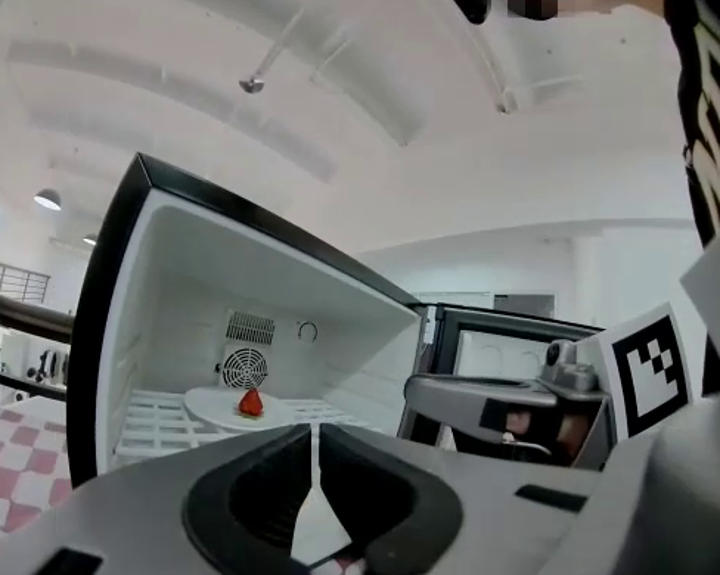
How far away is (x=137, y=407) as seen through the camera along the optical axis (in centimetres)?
15.1

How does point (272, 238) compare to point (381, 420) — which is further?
point (381, 420)

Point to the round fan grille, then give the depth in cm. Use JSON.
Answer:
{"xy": [241, 367], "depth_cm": 31.4}

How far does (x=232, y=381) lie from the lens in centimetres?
30.1

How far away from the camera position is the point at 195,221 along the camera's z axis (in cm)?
13.4

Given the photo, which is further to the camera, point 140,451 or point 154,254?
point 154,254

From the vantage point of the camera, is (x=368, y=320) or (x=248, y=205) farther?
(x=368, y=320)

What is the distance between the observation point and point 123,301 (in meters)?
0.088

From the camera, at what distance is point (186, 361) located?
25.8 centimetres

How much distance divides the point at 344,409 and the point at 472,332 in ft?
0.857

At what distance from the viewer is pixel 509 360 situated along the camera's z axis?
0.968 ft

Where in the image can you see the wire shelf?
(157, 422)

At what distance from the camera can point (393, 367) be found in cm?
35.4

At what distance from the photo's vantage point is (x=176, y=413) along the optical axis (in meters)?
0.175

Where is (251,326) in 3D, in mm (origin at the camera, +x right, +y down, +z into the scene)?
(-185, 65, 346)

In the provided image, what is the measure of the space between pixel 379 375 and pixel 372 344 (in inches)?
2.24

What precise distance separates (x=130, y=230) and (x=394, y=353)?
0.366 metres

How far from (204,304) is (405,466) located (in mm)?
344

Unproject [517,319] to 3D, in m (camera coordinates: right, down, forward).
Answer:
(0.227, 0.039, 0.297)
